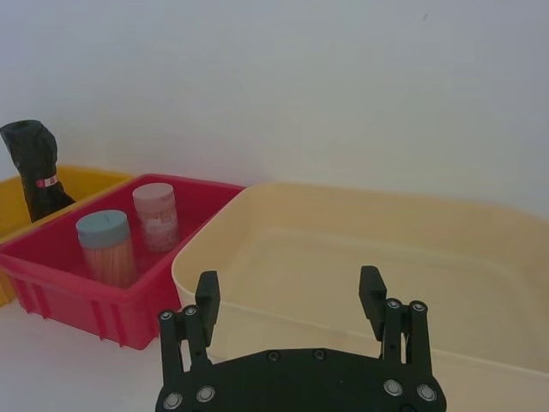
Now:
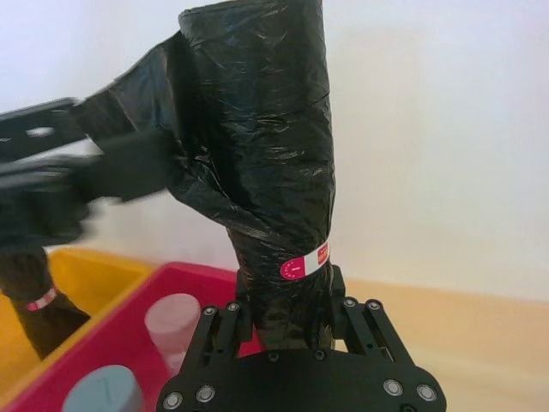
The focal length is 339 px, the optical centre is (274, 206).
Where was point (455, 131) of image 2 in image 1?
[353, 69]
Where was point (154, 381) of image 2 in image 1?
[132, 250]
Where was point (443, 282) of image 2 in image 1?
[348, 182]
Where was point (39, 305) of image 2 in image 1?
[46, 183]
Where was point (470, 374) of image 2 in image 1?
[363, 248]
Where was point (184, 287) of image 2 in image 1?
hidden
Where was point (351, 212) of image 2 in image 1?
[288, 128]
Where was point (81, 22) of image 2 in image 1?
out of view
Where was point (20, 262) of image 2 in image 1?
[37, 142]
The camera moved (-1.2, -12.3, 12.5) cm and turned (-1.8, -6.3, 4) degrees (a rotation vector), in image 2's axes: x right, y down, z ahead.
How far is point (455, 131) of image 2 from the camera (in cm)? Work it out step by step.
Match in image 1: (353, 69)
Lens distortion: small
Corrected for the turn = (353, 69) rotated by (1.8, 6.3, -4) degrees = (384, 45)
Disparity in y = 45 - 131 = -86 px
Pixels from centre = 45 - 206 = -161 px
Depth = (focal length * move down - pixels from centre * move ahead) / disparity = (339 * (-12.3) - (-161) * 12.5) / (-86) = (-4169.7 - (-2012.5)) / (-86) = -2157.2 / (-86) = 25.1 cm
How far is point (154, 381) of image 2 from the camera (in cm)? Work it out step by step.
Match in image 1: (132, 250)
Lens distortion: small
Corrected for the turn = (132, 250) rotated by (1.8, 6.3, -4) degrees = (177, 246)
Disparity in y = 246 - 381 = -135 px
Pixels from centre = 246 - 206 = 40 px
Depth = (focal length * move down - pixels from centre * move ahead) / disparity = (339 * (-12.3) - 40 * 12.5) / (-135) = (-4169.7 - 500) / (-135) = -4669.7 / (-135) = 34.6 cm
